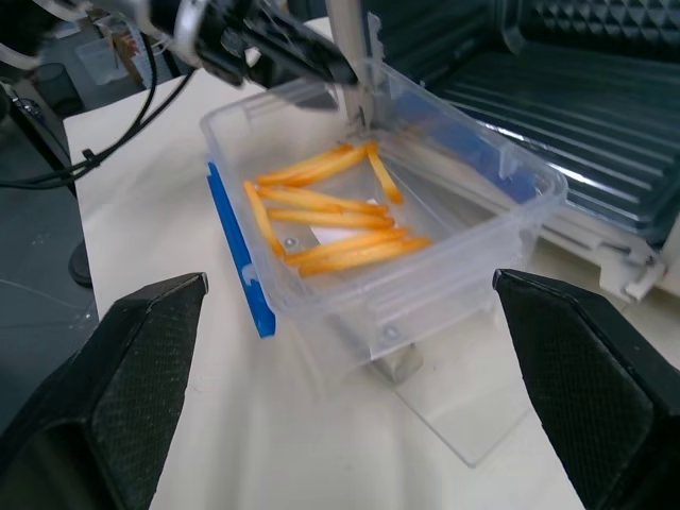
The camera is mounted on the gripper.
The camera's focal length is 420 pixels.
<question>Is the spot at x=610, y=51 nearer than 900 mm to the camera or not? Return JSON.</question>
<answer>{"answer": true}</answer>
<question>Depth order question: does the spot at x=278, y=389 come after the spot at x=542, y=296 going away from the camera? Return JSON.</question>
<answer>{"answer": true}</answer>
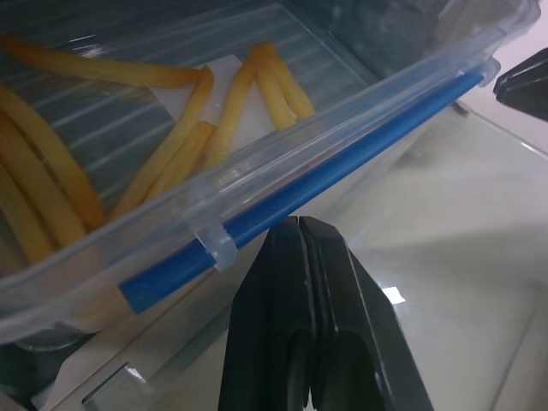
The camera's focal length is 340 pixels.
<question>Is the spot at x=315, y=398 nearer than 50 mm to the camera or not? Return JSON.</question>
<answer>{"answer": false}</answer>
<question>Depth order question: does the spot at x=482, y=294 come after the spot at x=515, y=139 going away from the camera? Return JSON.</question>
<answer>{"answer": false}</answer>
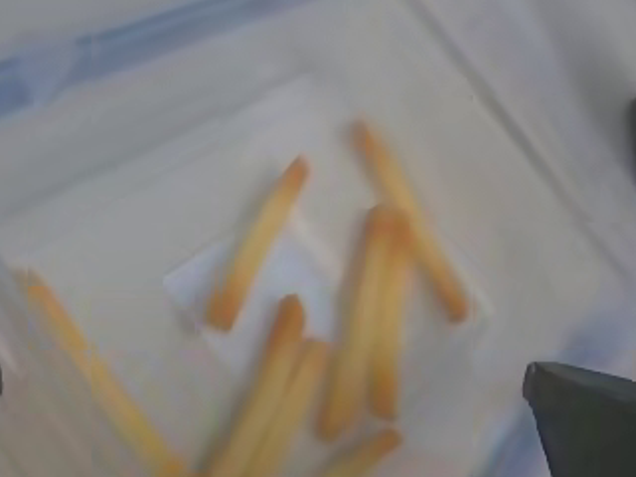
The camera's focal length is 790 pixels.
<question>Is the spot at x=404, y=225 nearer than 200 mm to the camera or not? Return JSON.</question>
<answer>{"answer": false}</answer>
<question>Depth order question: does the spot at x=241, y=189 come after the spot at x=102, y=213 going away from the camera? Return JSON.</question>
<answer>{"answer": true}</answer>
